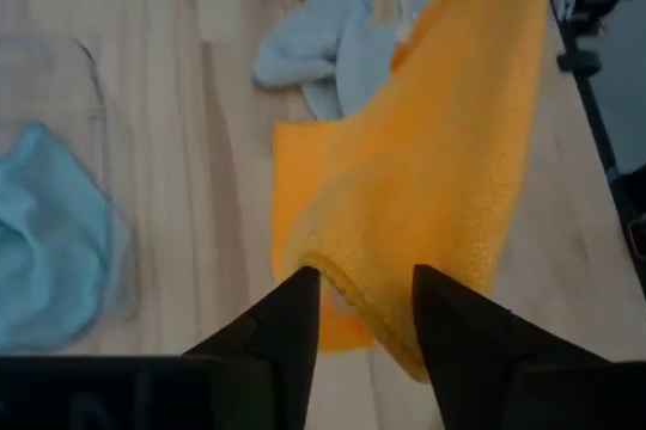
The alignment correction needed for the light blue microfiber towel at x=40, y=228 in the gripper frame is 28 centimeters to the left and 7 centimeters down.
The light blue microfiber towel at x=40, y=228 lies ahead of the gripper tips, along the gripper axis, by 22 centimeters.
